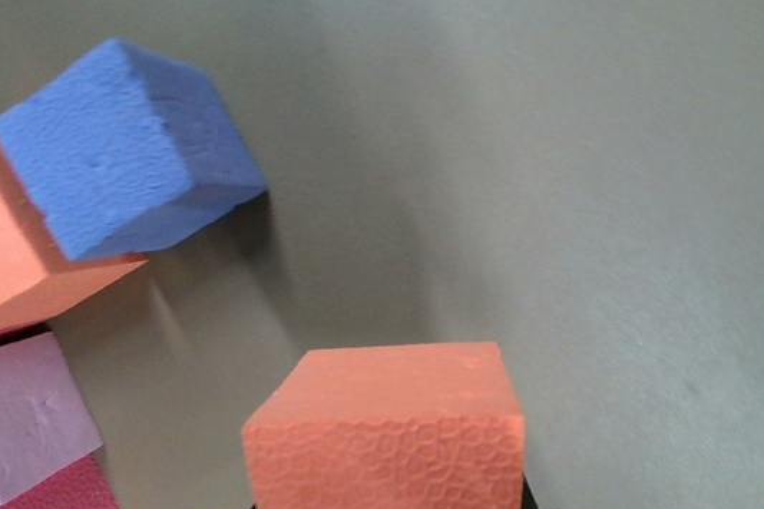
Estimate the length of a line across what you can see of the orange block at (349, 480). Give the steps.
Real size ≈ 5.7 cm
Endpoints: (251, 480), (522, 480)
Size in pixels = 522 − 251 = 271 px
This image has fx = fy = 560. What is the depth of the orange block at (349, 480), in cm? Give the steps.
Depth = focal length × real size / size in pixels = 560 × 5.7 / 271 = 11.8 cm
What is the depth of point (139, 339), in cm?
26.8
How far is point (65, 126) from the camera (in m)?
0.19
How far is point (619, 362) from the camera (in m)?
0.24
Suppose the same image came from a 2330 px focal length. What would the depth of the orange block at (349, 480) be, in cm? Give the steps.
Depth = focal length × real size / size in pixels = 2330 × 5.7 / 271 = 49.0 cm
